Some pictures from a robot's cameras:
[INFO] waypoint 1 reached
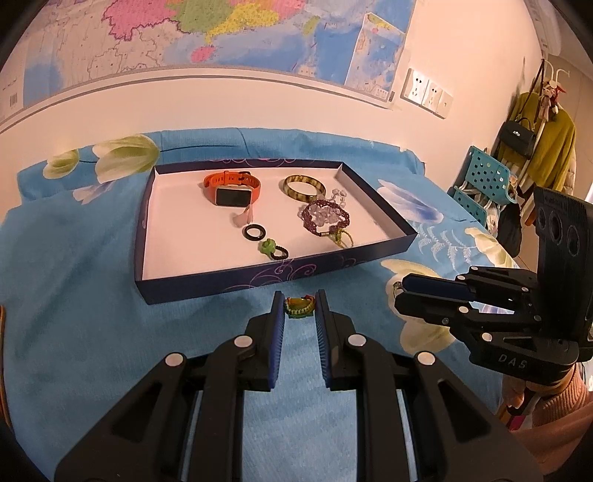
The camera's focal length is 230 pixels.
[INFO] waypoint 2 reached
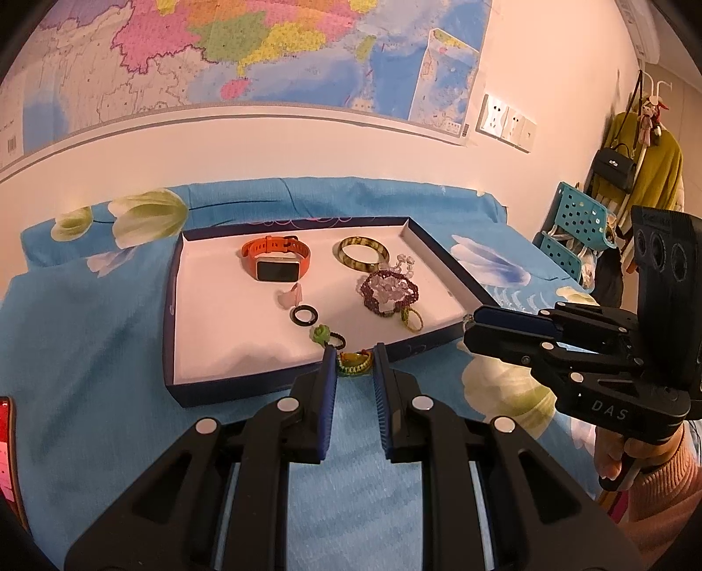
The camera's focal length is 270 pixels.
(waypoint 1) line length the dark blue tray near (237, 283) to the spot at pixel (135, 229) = 13.2cm.
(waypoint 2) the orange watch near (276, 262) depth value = 24.6cm.
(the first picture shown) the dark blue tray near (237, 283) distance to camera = 17.5cm.
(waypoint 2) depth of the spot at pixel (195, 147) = 28.0cm.
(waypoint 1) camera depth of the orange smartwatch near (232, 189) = 24.6cm.
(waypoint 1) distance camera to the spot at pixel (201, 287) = 16.0cm.
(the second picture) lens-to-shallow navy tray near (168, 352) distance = 14.6cm.
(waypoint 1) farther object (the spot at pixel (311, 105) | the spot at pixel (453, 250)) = The spot at pixel (311, 105).
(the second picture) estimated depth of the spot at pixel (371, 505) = 12.4cm.
